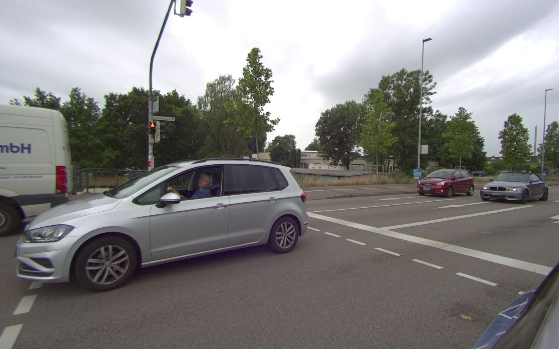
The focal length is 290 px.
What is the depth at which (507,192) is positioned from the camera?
13.0 metres

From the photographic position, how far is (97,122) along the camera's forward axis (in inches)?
1364

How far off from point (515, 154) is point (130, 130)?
48.7 meters

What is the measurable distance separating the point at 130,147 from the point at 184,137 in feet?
35.1

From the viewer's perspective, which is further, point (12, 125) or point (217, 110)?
point (217, 110)

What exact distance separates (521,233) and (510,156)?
40.6 metres

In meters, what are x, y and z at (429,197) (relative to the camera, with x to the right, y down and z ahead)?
(8.10, 1.31, 15.17)

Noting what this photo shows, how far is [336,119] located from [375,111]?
2733 centimetres

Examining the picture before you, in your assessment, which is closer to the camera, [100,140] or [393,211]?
[393,211]

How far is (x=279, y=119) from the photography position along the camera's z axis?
18848 millimetres

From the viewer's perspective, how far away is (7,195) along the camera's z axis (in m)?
5.99

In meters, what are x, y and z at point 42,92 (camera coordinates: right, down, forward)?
(-25.02, -8.10, 30.98)

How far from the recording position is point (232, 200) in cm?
434

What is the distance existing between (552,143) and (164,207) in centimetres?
5872

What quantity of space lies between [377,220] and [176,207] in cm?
612

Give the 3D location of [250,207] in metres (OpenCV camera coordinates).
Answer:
(-0.39, 0.55, 4.50)

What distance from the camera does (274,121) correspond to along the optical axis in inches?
739

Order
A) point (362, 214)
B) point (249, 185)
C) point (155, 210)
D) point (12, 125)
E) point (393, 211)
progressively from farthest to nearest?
point (393, 211) > point (362, 214) > point (12, 125) > point (249, 185) > point (155, 210)

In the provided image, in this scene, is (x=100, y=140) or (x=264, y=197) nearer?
(x=264, y=197)

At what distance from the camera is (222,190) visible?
4.62 m

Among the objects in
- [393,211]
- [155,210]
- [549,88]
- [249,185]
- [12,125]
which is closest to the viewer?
[155,210]

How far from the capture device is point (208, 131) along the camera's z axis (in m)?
46.0

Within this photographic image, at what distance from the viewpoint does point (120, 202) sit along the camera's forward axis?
3732 mm
